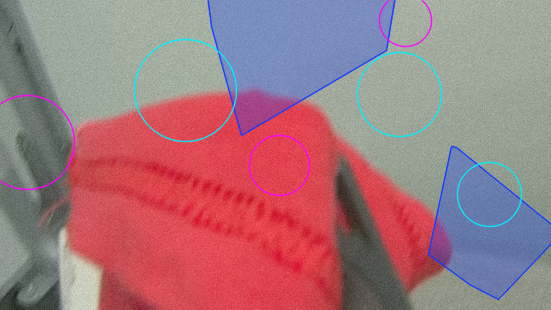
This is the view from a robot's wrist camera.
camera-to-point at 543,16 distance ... 0.53 m
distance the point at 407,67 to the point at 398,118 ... 0.07 m
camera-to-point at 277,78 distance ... 0.68 m
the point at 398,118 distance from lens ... 0.66 m
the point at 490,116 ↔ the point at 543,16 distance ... 0.13 m
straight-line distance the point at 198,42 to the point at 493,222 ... 0.46 m
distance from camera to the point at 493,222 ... 0.70 m
